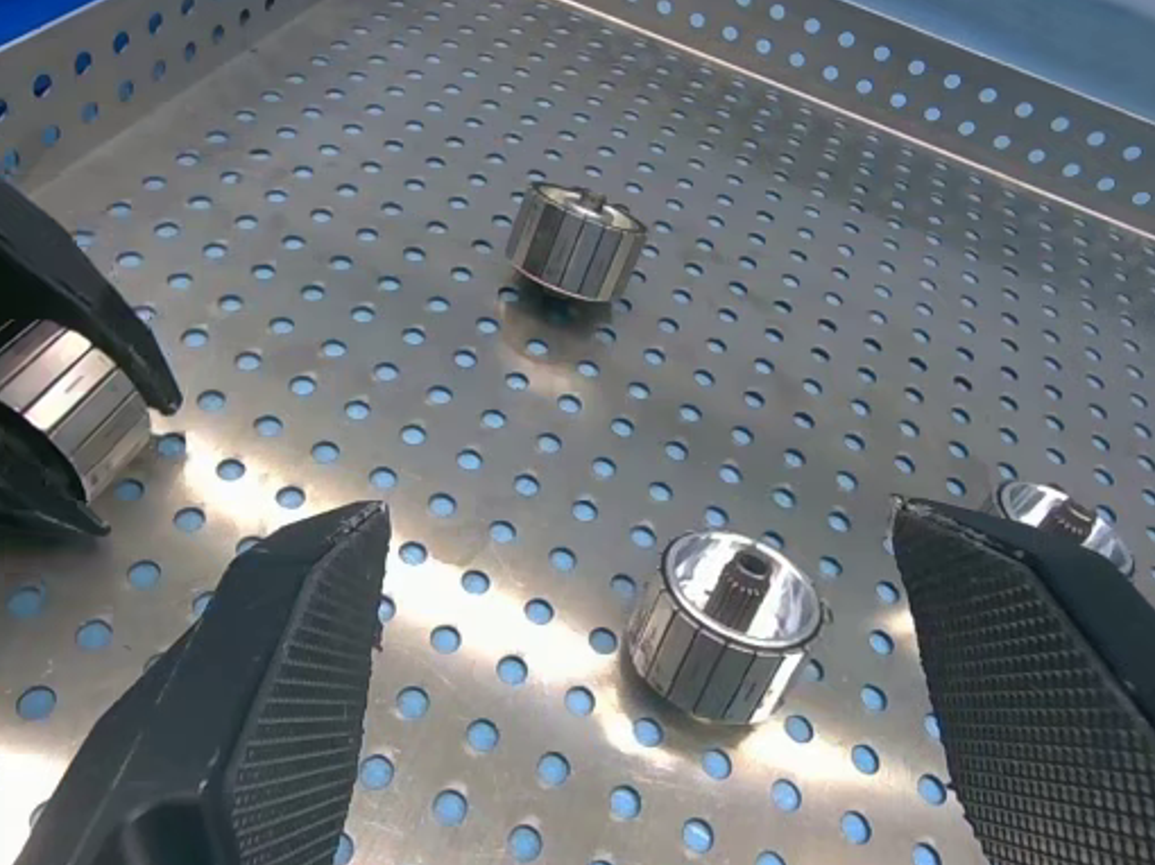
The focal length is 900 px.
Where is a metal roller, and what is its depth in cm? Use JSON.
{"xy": [576, 241], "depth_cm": 24.9}
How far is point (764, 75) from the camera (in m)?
0.420
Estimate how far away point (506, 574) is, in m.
0.207
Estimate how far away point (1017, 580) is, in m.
0.078
